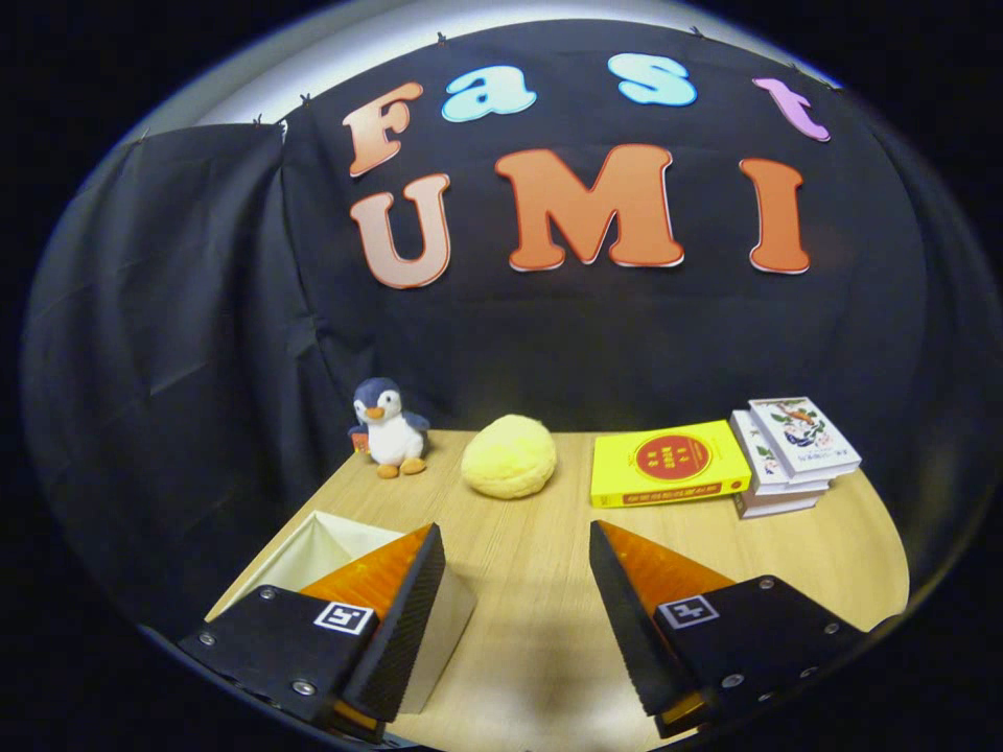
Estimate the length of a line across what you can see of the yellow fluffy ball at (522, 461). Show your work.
True size ≈ 15.4 cm
Edges: (468, 443), (554, 472)
Size in the image = √((554 − 468)² + (472 − 443)²) = 91 px
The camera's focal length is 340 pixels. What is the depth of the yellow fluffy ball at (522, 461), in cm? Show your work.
Depth = focal length × true size / size in the image = 340 × 15.4 / 91 = 57.5 cm
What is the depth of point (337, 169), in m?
0.690
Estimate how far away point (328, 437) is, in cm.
102.0
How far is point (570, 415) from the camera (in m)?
0.808
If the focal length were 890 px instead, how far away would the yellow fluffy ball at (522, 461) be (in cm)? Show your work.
Depth = focal length × true size / size in the image = 890 × 15.4 / 91 = 150.6 cm
